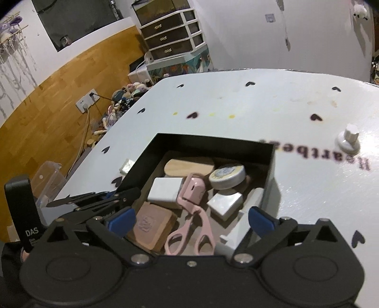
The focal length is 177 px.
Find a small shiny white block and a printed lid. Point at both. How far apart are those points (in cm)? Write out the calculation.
Small shiny white block: pixel (225, 204), depth ≈ 22.4 cm
Printed lid: pixel (227, 176), depth ≈ 22.9 cm
Gap in the image plane ≈ 3.7 cm
Depth gap = 22.9 - 22.4 = 0.5 cm
Total distance = √(gap in the image plane² + depth gap²) = √(3.7² + 0.5²) = 3.7 cm
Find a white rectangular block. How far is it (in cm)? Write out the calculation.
Location: (166, 191)
Opposite edges: (163, 206), (166, 177)
Size in pixels = √((166 - 163)² + (206 - 177)²) = 29 px
True size ≈ 4.5 cm
Depth = focal length · true size / size in pixels = 177 · 4.5 / 29 = 27.5 cm
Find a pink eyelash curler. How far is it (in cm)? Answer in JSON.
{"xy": [193, 213], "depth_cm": 23.0}
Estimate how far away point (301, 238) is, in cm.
7.2
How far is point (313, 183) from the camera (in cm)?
21.7
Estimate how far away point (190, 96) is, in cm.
50.0
